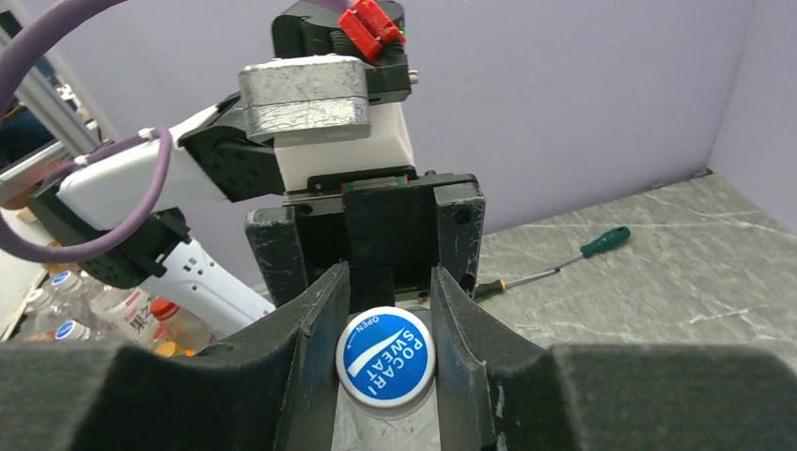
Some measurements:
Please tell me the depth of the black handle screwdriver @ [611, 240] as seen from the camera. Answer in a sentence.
The black handle screwdriver @ [611, 240] sits 26.9 in from the camera.
